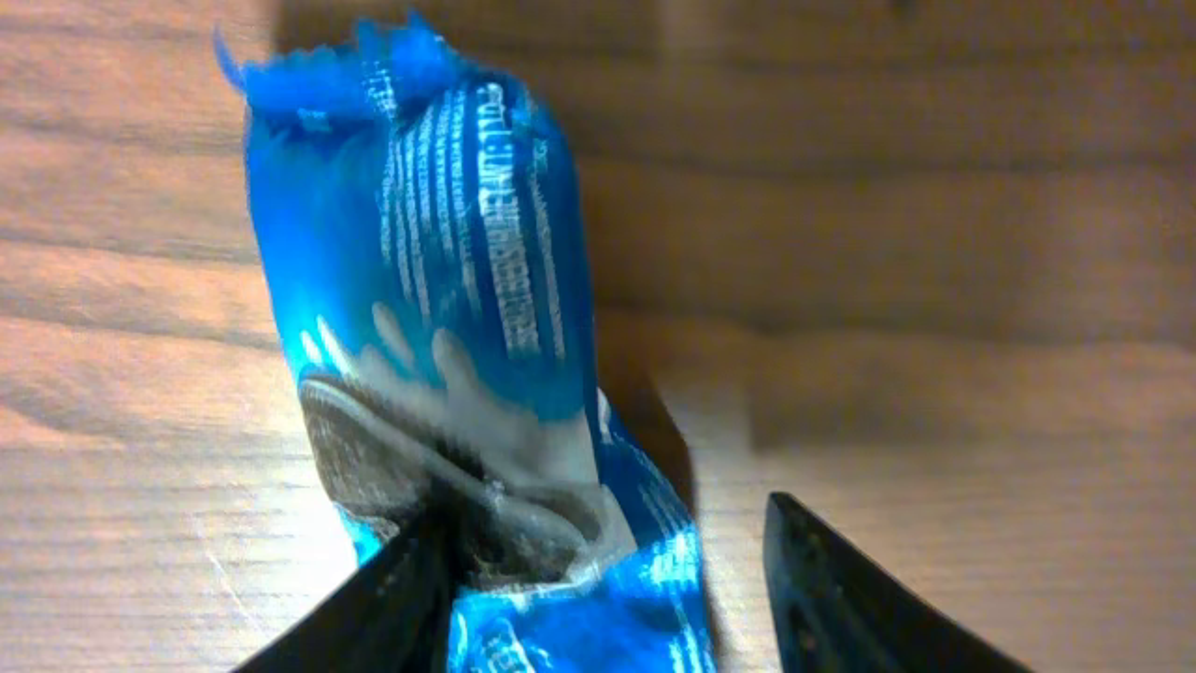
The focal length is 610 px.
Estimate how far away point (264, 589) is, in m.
0.116
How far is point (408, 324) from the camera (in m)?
0.078
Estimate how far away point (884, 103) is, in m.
0.098
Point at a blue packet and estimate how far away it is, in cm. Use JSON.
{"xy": [413, 180], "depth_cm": 7.4}
